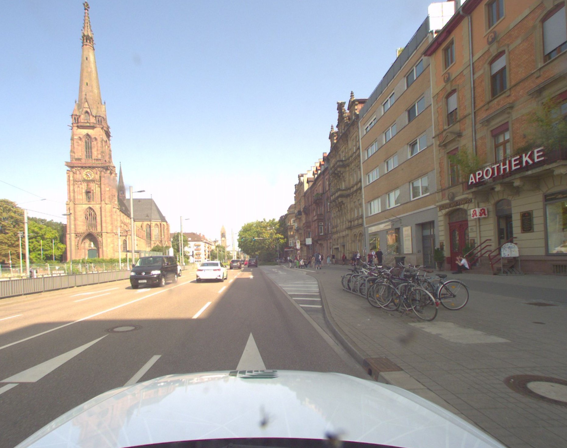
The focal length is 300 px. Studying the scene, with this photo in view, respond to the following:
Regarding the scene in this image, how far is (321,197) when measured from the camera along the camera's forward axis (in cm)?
5400

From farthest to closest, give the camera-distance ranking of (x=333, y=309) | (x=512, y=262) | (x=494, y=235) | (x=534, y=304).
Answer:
(x=494, y=235) > (x=512, y=262) > (x=534, y=304) > (x=333, y=309)

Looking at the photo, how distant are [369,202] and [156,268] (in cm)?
2514

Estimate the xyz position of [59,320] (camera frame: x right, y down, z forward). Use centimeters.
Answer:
(-593, 250, 695)

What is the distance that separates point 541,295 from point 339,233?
113ft

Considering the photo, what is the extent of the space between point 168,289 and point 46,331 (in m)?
9.23

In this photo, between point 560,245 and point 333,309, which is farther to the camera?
point 560,245

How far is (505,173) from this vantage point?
15709 millimetres

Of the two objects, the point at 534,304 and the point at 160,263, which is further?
the point at 160,263

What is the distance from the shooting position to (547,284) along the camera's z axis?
11.7m

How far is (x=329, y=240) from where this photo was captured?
50372 mm

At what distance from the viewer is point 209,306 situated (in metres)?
8.98

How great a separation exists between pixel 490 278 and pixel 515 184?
175 inches

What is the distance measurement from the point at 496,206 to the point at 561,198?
3453 mm

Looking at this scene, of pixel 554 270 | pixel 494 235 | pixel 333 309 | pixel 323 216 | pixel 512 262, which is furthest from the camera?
pixel 323 216

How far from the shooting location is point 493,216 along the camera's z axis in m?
17.6

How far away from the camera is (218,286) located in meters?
16.2

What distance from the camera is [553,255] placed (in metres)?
14.4

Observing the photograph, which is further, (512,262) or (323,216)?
(323,216)

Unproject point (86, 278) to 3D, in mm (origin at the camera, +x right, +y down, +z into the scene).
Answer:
(-13367, 3606, 18256)

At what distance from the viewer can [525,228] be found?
15666mm

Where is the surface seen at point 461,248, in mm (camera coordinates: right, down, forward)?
(11154, 1666, 20341)

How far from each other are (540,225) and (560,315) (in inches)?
398
